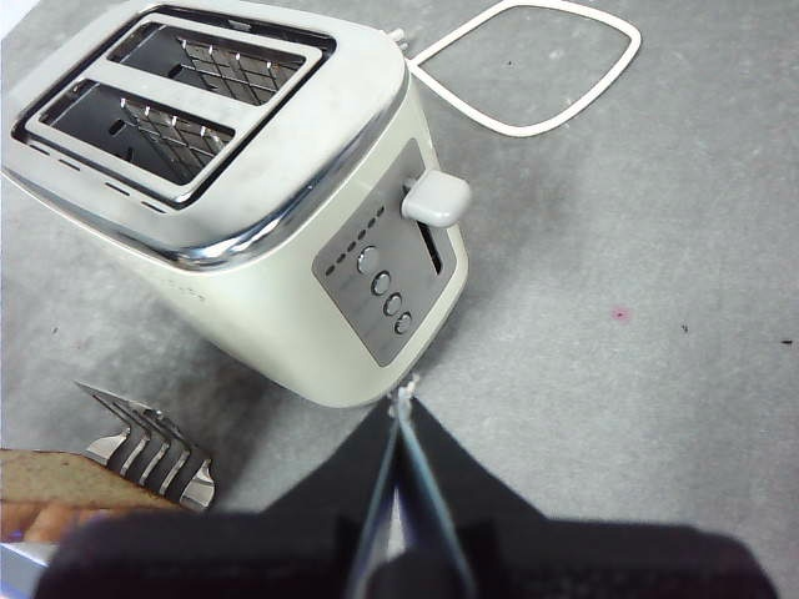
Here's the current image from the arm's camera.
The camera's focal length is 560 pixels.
how much sideways and how much vertical for the gripper to target the button
Roughly is fine. -> 14 mm right, 21 mm up
What move in the plane perpendicular to the gripper's axis makes the tool tip face the toaster head-on? Roughly is fine. -> 67 mm left, 39 mm up
Along the approach direction, how far is the toaster past the fingertips? Roughly is fine. -> roughly 129 mm
